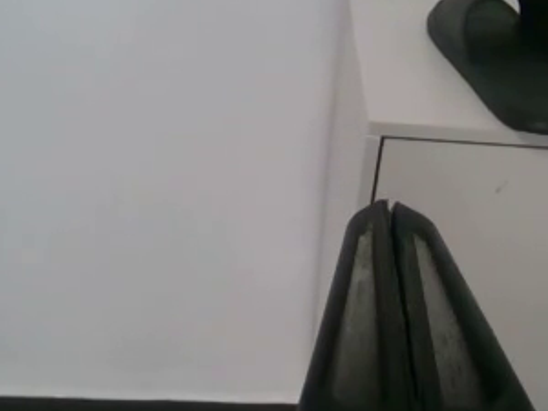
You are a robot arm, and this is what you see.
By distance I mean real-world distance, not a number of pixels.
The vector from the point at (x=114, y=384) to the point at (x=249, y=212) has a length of 26.9 cm.
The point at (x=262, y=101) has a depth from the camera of 43.6 cm.
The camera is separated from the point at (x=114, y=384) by 62.7 cm.
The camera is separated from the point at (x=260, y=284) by 53.5 cm.
